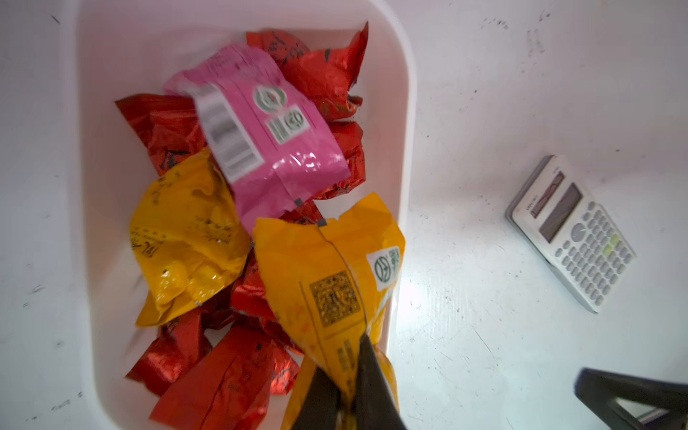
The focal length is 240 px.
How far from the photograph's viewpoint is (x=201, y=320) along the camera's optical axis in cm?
13.7

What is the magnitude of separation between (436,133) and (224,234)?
0.606 feet

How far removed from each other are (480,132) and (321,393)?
0.23 metres

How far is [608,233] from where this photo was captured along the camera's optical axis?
25.6 cm

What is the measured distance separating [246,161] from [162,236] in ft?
0.18

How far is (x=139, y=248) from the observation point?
0.12 meters

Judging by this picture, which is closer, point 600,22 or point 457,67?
point 457,67

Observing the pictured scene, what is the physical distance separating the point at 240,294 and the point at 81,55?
172 millimetres

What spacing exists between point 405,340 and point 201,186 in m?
0.21

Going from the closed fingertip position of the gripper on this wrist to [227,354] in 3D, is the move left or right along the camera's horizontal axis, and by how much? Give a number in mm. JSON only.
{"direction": "left", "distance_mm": 63}

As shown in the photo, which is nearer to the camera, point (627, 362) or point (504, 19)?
point (504, 19)

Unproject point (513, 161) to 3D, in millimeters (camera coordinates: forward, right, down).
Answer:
(234, 165, -46)

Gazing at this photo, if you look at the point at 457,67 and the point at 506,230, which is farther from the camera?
the point at 506,230

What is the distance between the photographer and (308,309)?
69 millimetres

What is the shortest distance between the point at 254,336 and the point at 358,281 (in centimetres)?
9.7

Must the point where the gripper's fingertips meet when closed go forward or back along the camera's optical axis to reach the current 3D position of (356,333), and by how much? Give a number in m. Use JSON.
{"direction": "back", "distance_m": 0.025}

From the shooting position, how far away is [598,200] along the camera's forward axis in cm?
26.7

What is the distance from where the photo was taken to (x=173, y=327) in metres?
0.13

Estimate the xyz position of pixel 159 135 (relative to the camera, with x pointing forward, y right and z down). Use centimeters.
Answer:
(13.5, -10.4, -4.0)

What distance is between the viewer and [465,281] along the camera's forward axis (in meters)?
0.24

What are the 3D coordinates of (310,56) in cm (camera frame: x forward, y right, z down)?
(13.6, -1.9, -8.2)

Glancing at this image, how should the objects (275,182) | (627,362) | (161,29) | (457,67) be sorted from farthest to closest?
(627,362), (457,67), (161,29), (275,182)

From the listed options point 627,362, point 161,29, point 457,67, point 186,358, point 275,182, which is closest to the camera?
point 275,182

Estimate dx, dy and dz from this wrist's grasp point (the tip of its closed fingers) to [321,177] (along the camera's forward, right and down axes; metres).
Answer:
(0.024, -0.012, -0.066)

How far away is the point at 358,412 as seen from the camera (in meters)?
0.06

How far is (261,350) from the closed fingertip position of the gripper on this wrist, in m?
0.07

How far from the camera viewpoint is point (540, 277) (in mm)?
262
